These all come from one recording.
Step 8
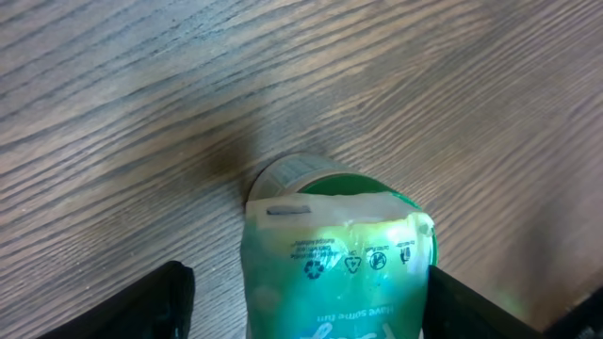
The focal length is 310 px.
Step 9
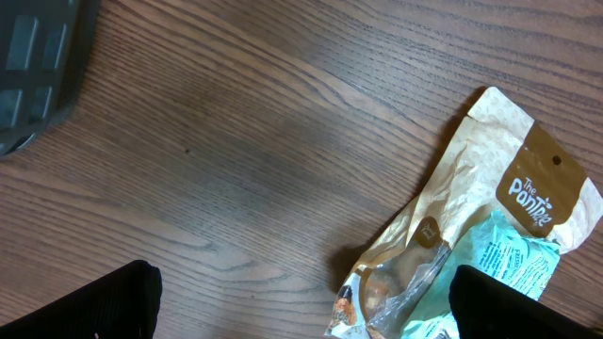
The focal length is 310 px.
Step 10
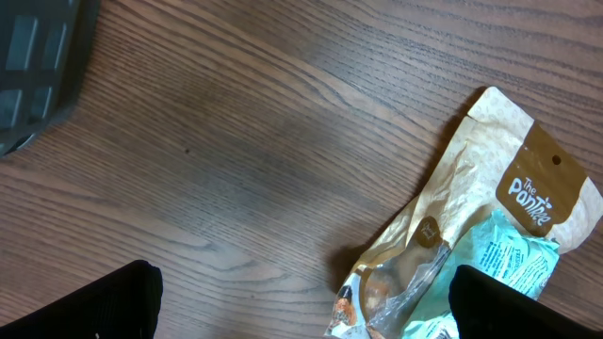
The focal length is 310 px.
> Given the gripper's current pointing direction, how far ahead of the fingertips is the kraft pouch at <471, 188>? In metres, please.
0.11
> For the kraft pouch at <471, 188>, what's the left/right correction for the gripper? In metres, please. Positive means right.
0.12
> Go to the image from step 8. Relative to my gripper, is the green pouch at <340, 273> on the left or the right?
right
